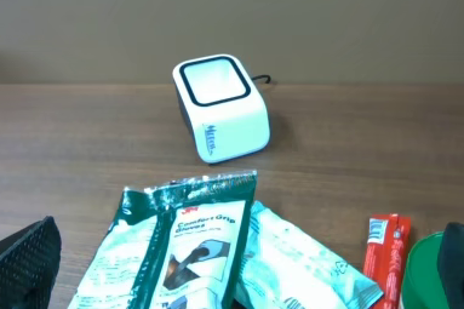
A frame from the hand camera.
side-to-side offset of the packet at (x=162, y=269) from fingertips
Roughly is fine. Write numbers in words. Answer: left by six centimetres
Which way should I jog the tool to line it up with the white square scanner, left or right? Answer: left
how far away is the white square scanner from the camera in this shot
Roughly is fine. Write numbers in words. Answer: forty-five centimetres
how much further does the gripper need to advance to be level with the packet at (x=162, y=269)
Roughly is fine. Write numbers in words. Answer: fourteen centimetres
